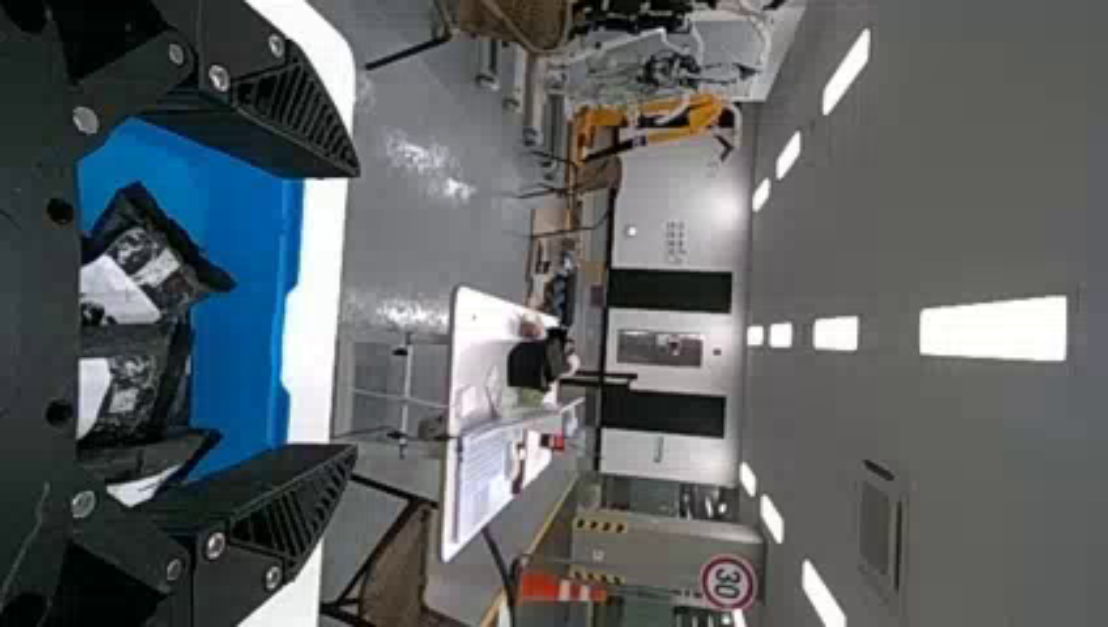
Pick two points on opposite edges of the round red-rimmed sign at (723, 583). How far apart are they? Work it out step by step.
True size ≈ 45.4 cm
Endpoints: (701, 583), (756, 583)
Size in pixels = 756 - 701 = 55 px
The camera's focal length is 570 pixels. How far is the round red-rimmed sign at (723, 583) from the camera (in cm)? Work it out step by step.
Distance from the camera = focal length × true size / size in pixels = 570 × 45.4 / 55 = 470.5 cm
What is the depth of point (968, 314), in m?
2.908
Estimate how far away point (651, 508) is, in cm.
864.6
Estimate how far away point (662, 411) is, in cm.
883.1
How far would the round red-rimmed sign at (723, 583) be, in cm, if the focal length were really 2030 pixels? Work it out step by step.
Distance from the camera = focal length × true size / size in pixels = 2030 × 45.4 / 55 = 1675.7 cm
